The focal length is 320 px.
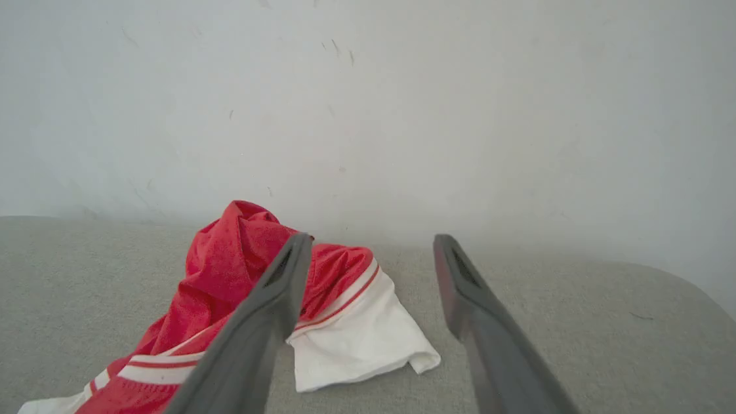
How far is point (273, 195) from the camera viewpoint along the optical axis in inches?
20.69

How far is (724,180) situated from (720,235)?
9.5 cm

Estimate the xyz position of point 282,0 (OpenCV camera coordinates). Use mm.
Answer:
(-96, -230, 356)

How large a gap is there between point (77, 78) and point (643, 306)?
0.775 metres

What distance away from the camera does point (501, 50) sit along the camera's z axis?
0.345m

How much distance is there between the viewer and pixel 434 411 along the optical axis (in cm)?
22.6

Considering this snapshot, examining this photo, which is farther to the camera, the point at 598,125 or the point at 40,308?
the point at 598,125

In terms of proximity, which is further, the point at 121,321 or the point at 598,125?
the point at 598,125

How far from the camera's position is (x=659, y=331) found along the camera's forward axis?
0.933 feet

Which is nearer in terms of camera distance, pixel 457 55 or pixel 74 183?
pixel 457 55

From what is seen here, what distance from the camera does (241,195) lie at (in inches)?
21.22

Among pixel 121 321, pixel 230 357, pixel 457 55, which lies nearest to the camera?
pixel 230 357

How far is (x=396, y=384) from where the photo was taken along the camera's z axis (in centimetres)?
24.2

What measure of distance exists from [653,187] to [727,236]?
149mm

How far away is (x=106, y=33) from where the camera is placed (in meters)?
0.415

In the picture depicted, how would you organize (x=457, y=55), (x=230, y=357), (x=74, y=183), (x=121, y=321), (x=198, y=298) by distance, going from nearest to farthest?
(x=230, y=357), (x=198, y=298), (x=121, y=321), (x=457, y=55), (x=74, y=183)

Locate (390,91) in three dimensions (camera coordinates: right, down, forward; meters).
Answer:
(0.028, -0.141, 0.393)

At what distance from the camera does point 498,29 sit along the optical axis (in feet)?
1.095

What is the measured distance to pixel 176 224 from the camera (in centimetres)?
60.7

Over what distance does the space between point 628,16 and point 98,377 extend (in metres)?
0.562

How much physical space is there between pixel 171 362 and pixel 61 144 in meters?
0.554

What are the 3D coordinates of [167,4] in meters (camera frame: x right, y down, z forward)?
(-0.241, -0.243, 0.381)

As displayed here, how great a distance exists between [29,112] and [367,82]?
0.577 m
